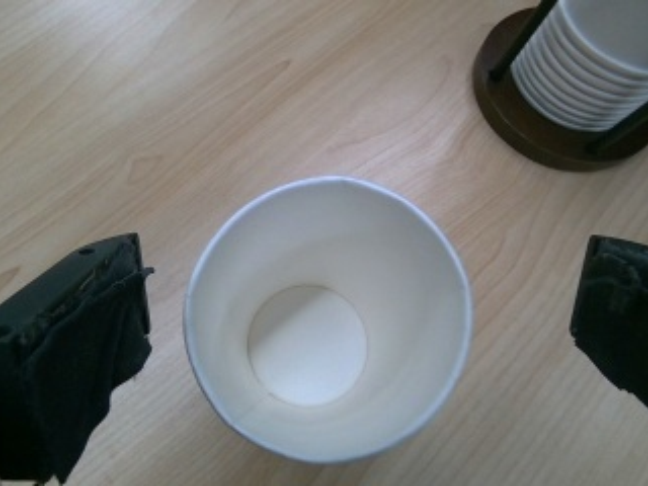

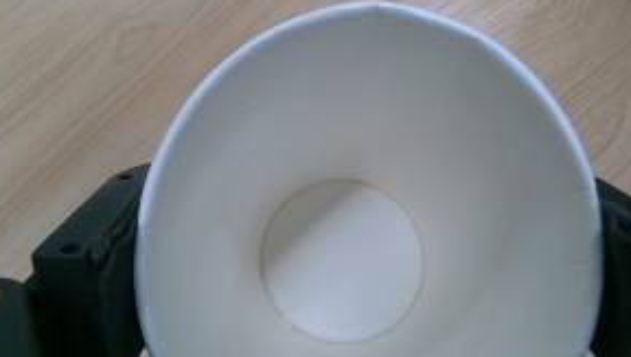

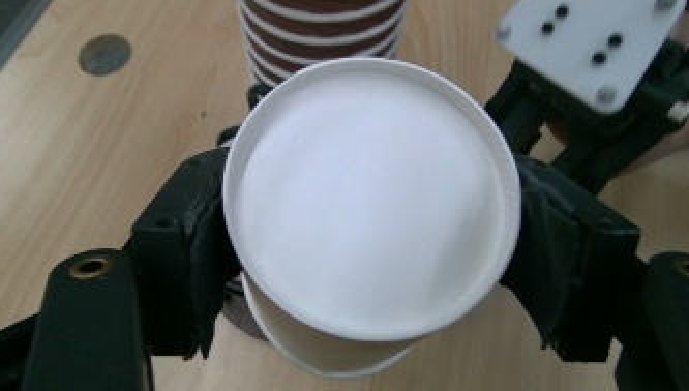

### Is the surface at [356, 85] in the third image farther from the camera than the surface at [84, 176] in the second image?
no

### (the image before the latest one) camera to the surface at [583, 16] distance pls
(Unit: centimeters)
19.0 cm

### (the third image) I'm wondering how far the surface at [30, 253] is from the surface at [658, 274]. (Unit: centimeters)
38.6 cm

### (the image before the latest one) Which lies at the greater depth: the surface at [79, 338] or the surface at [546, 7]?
the surface at [546, 7]

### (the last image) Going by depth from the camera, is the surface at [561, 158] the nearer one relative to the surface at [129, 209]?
yes

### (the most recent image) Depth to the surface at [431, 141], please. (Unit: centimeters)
8.7 cm

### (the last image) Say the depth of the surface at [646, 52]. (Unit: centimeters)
17.3 cm

